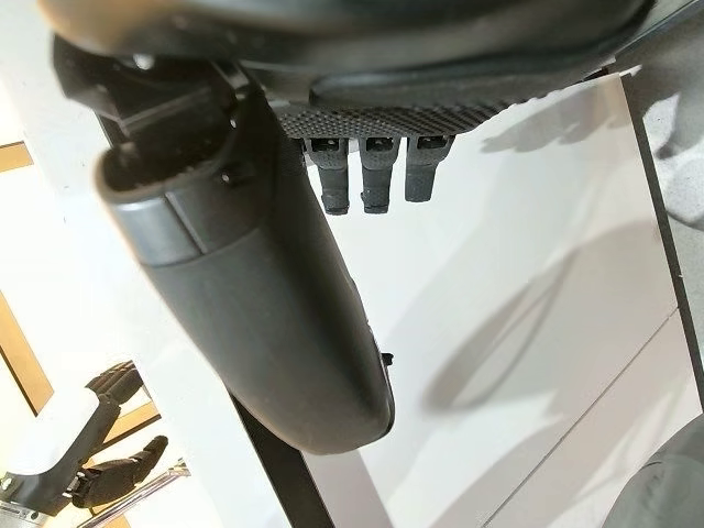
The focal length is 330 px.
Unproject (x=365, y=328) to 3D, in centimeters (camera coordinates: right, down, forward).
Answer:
(0.3, 1.3, 7.9)

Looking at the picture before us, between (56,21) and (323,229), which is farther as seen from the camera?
(323,229)

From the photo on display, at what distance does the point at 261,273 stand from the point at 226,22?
0.113 ft

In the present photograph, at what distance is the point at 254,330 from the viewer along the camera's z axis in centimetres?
6.0

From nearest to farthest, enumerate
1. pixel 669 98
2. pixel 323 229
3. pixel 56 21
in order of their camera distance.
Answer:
1. pixel 56 21
2. pixel 323 229
3. pixel 669 98

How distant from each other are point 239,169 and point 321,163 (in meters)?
0.108

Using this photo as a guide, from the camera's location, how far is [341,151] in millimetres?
145

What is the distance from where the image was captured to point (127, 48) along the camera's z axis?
43 mm

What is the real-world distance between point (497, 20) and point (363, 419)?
0.268 feet

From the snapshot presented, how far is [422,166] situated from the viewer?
0.495ft

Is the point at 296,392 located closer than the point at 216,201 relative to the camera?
No

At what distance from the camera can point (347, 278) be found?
0.074 metres

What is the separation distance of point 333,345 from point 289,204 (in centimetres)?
3.0

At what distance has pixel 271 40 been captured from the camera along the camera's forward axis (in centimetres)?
4.4

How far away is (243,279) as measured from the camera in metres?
0.055

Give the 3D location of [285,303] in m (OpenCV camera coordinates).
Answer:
(-0.012, 0.005, 0.059)

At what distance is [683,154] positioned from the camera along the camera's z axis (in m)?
0.633

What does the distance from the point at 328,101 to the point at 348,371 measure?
0.177ft

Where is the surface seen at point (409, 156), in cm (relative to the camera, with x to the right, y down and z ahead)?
(2.5, -5.1, 14.4)

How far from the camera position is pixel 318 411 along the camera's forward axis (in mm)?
74

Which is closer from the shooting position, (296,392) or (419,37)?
(419,37)

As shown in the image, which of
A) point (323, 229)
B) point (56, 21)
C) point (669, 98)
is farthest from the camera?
point (669, 98)

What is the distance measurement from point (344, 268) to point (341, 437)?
0.138 feet
